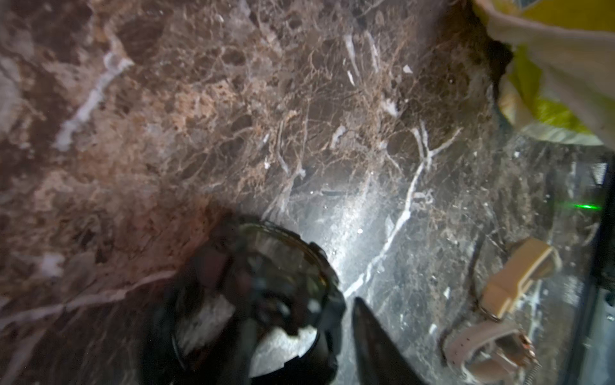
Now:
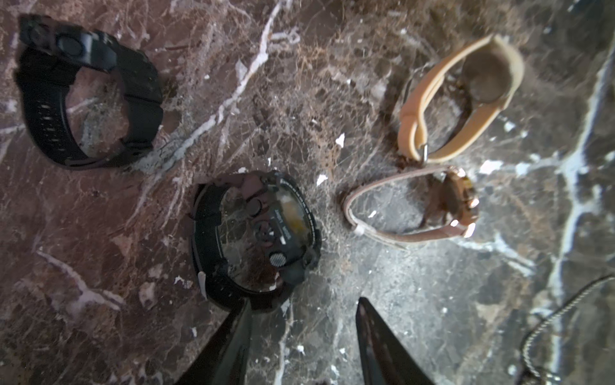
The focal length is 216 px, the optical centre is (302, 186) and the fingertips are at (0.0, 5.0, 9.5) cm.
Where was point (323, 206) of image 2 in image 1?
[431, 351]
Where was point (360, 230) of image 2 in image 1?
[469, 380]
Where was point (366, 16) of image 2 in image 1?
[470, 188]
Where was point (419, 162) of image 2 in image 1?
[499, 320]
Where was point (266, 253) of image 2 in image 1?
out of view
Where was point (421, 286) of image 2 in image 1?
out of view
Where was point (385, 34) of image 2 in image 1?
[478, 204]
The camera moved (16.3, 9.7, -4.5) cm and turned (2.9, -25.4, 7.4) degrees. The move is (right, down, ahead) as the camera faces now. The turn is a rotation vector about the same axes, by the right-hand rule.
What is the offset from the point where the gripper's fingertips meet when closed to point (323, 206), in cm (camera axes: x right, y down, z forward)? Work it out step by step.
In image 1: (431, 351)
Lens distortion: small
With the camera's turn undone = (431, 351) rotated by (-2.9, 25.4, -7.4) degrees = (687, 441)
Disparity in x = 687 - 323 = 364 px
Pixels from centre = 687 - 302 = 385 px
Depth = (focal length × move right - pixels from centre × move ahead) / disparity = (216 × 16.3 - 385 × (-4.5)) / 364 = (3520.8 - (-1732.5)) / 364 = 5253.3 / 364 = 14.4 cm
Right of the camera = (x - centre x) × depth / focal length = (323 - 302) × 14.4 / 216 = 1.4 cm
Down from the camera = (y - centre y) × depth / focal length = (206 - 186) × 14.4 / 216 = 1.3 cm
From the fingertips = (right, down, depth) - fingertips = (1.4, 1.3, 14.4) - (0.0, 5.0, 9.5) = (1.4, -3.7, 4.9) cm
Is that point where the fingertips would close? no
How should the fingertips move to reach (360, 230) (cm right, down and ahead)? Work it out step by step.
In image 1: (469, 380)
Lens distortion: small
With the camera's turn undone = (469, 380) rotated by (-2.9, 25.4, -7.4) degrees = (826, 531)
Disparity in x = 826 - 360 = 466 px
Pixels from centre = 826 - 302 = 524 px
Depth = (focal length × move right - pixels from centre × move ahead) / disparity = (216 × 16.3 - 524 × (-4.5)) / 466 = (3520.8 - (-2358)) / 466 = 5878.8 / 466 = 12.6 cm
Right of the camera ≈ 3.4 cm
Down from the camera ≈ 2.4 cm
From the fingertips = (right, down, depth) - fingertips = (3.4, 2.4, 12.6) - (0.0, 5.0, 9.5) = (3.4, -2.6, 3.1) cm
Is that point where the fingertips would close? no
